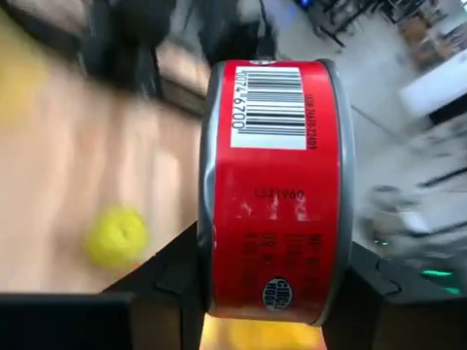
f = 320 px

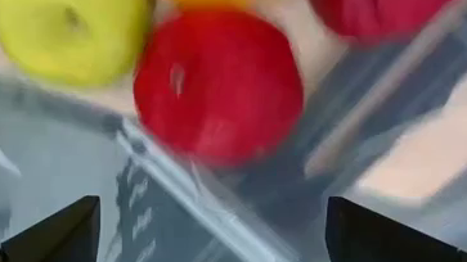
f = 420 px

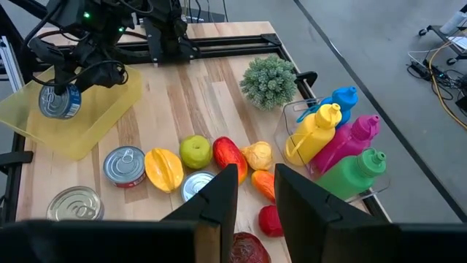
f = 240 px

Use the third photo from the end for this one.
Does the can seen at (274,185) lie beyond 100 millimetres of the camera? Nope
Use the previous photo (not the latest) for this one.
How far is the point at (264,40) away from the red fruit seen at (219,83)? 24 millimetres
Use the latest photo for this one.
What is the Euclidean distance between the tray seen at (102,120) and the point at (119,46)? 290 millimetres
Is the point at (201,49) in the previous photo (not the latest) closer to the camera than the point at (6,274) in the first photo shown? Yep
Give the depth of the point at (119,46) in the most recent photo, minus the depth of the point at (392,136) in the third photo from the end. -3882 millimetres
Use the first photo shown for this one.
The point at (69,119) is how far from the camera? 463 millimetres
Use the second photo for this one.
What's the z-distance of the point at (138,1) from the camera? 155 millimetres
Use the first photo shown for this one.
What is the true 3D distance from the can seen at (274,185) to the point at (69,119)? 475 millimetres
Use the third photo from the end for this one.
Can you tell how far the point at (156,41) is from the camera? 476 millimetres
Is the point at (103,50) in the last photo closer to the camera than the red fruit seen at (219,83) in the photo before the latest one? Nope
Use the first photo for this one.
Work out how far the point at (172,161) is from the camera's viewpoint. 555 millimetres
